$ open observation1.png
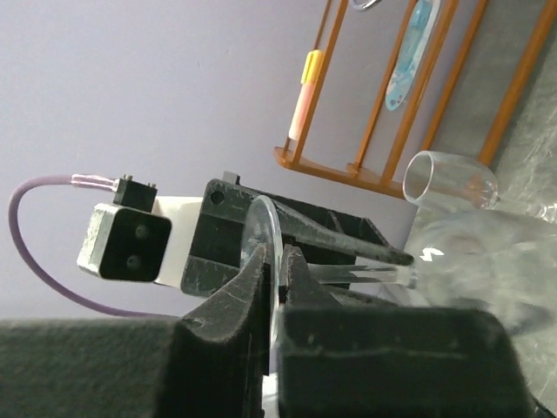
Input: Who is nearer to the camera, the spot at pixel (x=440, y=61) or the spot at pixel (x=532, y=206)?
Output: spot at pixel (x=532, y=206)
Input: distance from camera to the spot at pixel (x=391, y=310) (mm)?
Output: 35
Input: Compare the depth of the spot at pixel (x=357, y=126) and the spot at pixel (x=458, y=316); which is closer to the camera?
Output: spot at pixel (x=458, y=316)
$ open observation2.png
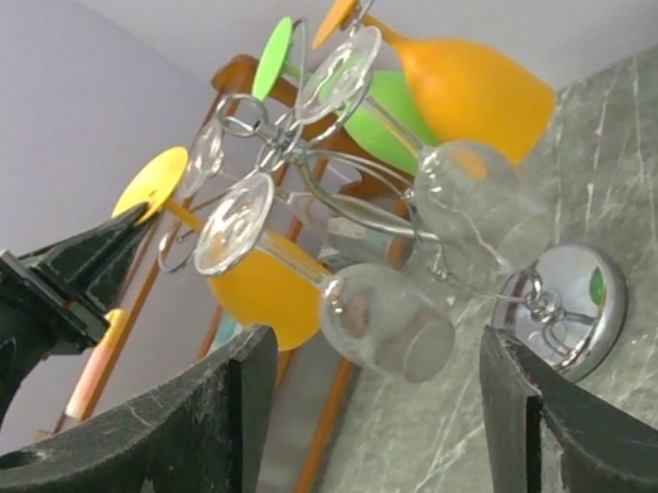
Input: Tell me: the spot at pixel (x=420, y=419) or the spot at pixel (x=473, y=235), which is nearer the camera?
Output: spot at pixel (x=473, y=235)
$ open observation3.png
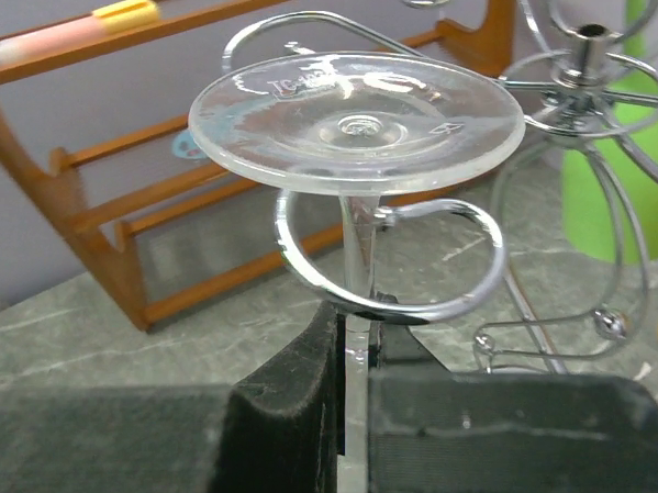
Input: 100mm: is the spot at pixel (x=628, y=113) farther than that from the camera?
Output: yes
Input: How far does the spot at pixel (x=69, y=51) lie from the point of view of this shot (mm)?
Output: 369
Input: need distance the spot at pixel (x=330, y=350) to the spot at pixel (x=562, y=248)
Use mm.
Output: 493
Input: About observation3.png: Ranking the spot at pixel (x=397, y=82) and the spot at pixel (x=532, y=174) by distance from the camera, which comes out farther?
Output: spot at pixel (x=532, y=174)
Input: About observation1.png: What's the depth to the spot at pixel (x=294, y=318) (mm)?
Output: 35
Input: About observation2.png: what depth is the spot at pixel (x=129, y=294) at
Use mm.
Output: 765
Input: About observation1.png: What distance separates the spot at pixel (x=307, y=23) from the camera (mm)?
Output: 625
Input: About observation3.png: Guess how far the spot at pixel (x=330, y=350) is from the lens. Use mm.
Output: 97
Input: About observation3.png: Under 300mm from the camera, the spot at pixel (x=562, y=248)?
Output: no
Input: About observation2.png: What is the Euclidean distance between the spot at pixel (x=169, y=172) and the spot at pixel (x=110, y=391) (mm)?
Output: 489
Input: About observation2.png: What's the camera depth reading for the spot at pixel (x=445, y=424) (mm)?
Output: 661
